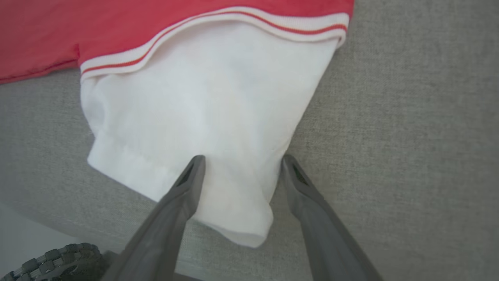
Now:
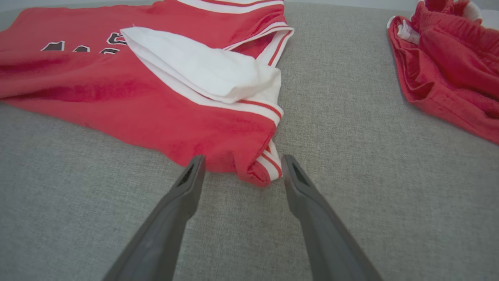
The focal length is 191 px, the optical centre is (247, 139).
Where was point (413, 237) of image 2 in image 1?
out of view
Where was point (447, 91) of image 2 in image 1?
out of view
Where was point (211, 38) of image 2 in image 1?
out of view
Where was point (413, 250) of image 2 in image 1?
out of view
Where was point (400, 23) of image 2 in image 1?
out of view
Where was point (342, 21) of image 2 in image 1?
out of view
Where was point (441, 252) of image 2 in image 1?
out of view
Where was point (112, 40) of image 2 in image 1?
out of view
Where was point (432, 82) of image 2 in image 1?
out of view
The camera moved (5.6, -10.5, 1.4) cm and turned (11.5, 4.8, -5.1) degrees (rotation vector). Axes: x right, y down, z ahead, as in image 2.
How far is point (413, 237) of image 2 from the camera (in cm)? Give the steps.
Same point in image 1: out of view, so can't triangulate
Depth by eye: about 10.3 cm
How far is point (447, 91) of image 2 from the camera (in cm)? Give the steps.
Same point in image 1: out of view, so can't triangulate
Depth by eye: about 12.4 cm
